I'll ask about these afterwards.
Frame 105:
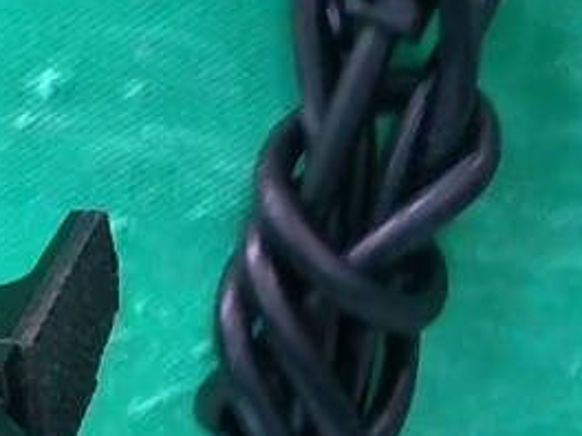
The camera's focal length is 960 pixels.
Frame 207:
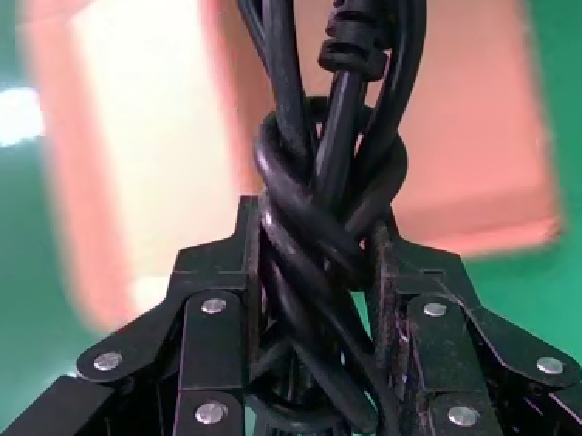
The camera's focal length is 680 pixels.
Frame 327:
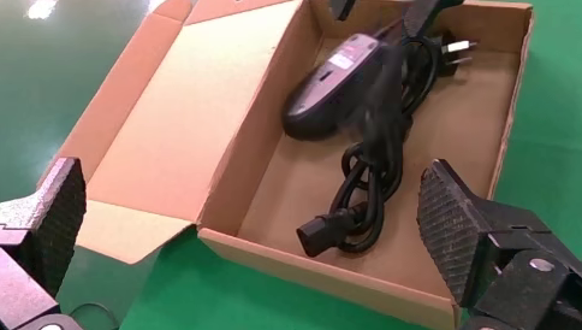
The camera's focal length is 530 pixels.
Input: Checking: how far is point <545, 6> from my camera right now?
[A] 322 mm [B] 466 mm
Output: B
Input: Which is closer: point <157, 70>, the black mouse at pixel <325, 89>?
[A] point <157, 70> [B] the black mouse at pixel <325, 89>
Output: B
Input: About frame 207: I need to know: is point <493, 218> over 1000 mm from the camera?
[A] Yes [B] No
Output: B
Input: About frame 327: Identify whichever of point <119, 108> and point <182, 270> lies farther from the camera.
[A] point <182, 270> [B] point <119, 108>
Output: B
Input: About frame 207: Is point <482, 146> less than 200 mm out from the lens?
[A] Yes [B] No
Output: B
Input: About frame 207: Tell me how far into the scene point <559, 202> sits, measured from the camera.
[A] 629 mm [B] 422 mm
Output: B
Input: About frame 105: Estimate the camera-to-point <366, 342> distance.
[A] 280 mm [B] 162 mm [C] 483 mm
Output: B
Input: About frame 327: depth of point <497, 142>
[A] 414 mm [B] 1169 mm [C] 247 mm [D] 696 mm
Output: A
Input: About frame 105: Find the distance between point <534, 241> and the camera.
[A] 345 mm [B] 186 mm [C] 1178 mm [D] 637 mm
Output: B
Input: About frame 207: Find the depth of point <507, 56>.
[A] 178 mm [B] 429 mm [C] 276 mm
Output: B
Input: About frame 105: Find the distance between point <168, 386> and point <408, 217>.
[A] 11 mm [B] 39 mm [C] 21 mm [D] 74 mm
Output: D
